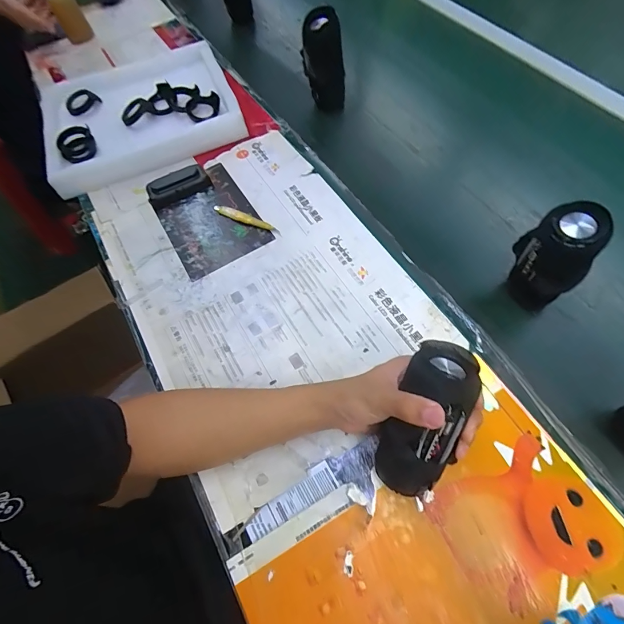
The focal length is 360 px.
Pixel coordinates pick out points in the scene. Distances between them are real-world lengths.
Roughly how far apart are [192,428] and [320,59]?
647mm

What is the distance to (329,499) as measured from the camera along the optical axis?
396 mm

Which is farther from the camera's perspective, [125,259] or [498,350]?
[125,259]

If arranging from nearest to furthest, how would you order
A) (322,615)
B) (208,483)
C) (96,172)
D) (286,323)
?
(322,615)
(208,483)
(286,323)
(96,172)

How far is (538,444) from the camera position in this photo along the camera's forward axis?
404 millimetres

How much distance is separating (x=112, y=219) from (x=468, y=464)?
65.0 cm

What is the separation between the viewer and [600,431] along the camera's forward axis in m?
0.427

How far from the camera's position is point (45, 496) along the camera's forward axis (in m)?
0.312

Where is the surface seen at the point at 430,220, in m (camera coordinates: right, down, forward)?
(0.456, -0.350, 1.383)

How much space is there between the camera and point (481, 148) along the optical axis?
1.427 meters

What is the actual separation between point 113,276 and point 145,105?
388 millimetres

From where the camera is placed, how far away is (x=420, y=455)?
1.097 feet

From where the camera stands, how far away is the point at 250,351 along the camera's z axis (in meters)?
0.490

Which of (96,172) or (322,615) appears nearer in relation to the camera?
(322,615)

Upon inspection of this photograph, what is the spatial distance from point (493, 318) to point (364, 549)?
35.2 centimetres

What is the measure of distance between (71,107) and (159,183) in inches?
14.40

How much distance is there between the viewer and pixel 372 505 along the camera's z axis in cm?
38.7

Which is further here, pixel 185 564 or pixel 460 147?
pixel 460 147

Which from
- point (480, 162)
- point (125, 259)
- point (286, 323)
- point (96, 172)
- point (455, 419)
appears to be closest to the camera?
point (455, 419)

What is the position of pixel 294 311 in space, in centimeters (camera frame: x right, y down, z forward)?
(-2.5, -0.1, 51.4)

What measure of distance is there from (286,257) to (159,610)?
46.8 centimetres

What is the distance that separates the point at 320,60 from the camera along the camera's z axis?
25.41 inches

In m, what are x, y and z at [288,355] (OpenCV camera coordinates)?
(-0.031, 0.058, 0.481)
